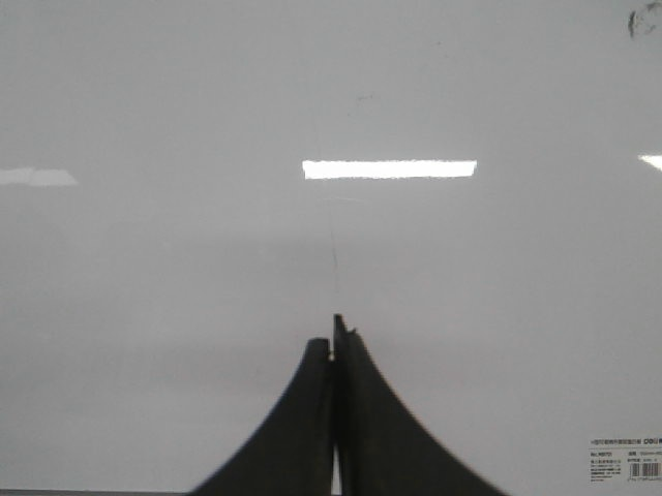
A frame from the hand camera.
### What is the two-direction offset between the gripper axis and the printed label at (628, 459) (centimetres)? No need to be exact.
18 centimetres right, 16 centimetres down

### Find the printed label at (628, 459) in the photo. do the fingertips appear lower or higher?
higher

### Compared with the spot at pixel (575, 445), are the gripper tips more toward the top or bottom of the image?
top

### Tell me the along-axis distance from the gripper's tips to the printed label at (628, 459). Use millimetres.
146 millimetres

